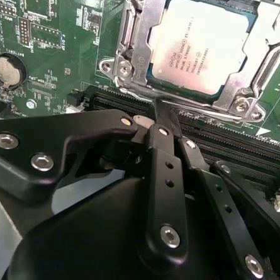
Operator: How about the cpu seen at (201,44), does it exceed 35 millimetres across? Return a boolean.
Robot: True
Operator: Can you measure the cpu seen at (201,44) to the green motherboard seen at (57,48) in millimeters?
Robot: 88 millimetres
Operator: Need the closer of the coin battery seen at (9,70) and the cpu seen at (201,44) to the camera.
Robot: The cpu
Operator: Looking at this photo, what's the depth of the green motherboard seen at (57,48) in millimeters?
Robot: 155 millimetres
